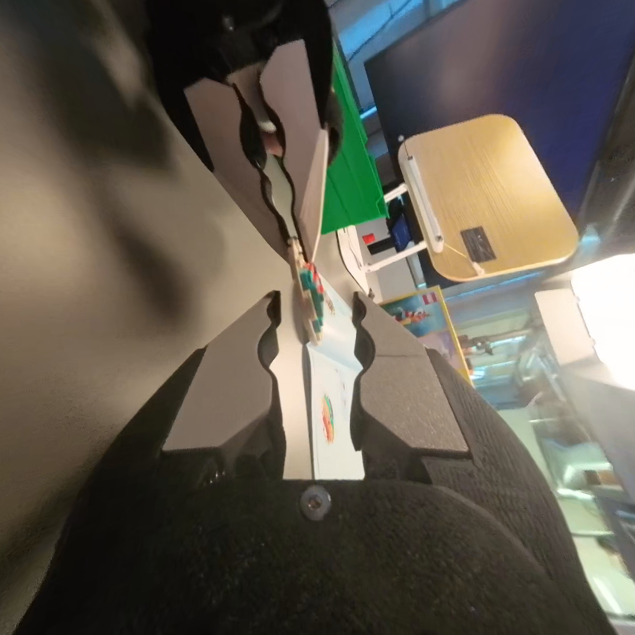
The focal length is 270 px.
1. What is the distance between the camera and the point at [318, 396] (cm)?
25.1 cm
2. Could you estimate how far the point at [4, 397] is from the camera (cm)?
7.8 cm
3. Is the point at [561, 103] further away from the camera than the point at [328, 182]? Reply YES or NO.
YES
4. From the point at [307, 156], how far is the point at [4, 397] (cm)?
14.5 cm
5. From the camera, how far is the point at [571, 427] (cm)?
465.1 cm
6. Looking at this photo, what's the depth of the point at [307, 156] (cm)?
13.2 cm
